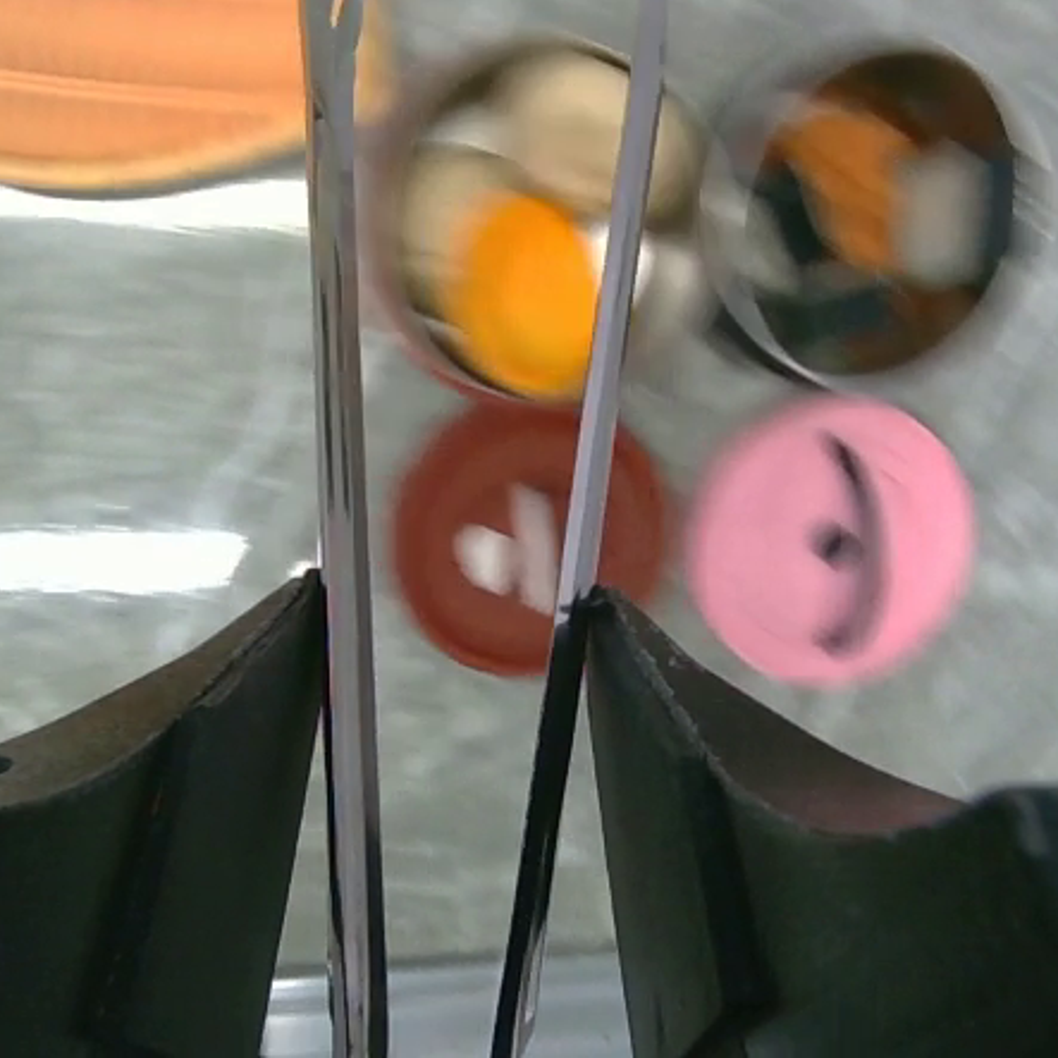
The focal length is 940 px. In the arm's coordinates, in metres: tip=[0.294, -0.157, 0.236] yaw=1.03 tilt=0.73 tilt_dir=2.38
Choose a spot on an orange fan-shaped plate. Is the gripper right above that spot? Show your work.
Orange fan-shaped plate: pixel (22, 44)
Going straight down, the gripper lands at: (374, 437)
Error right in the picture ≈ -0.117 m
Error up in the picture ≈ 0.136 m
Picture right, in the arm's axes = (cos(yaw), sin(yaw)) = (cos(1.03), sin(1.03)) = (0.515, 0.857)
Picture up, in the arm's axes = (-sin(yaw), cos(yaw)) = (-0.857, 0.515)
Move = error right * picture right + error up * picture up = -0.117 * (0.515, 0.857) + 0.136 * (-0.857, 0.515) = (-0.177, -0.030) m
Goal = tip + move = (0.294, -0.157) + (-0.177, -0.030) = (0.117, -0.187) m
Length of the move = sqrt((-0.177)^2 + (-0.030)^2) = 0.180 m
Lined up (within 0.02 m)? 0.180 >= 0.02, so no
